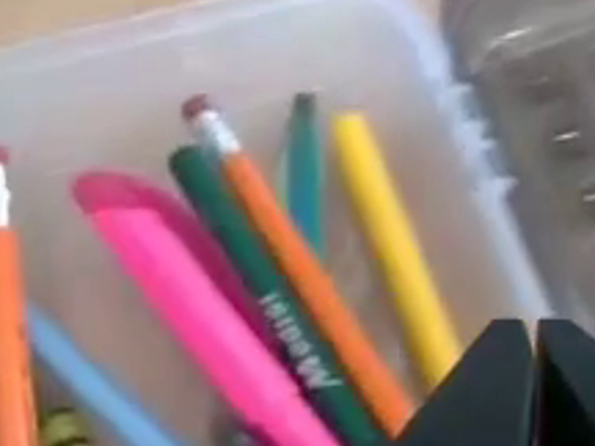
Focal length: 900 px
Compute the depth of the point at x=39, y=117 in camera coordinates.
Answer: 22.4 cm
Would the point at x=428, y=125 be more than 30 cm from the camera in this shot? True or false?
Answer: False
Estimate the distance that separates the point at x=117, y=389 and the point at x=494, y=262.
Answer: 8.4 cm
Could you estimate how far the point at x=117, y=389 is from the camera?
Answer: 19.0 cm
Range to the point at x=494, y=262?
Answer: 19.8 cm
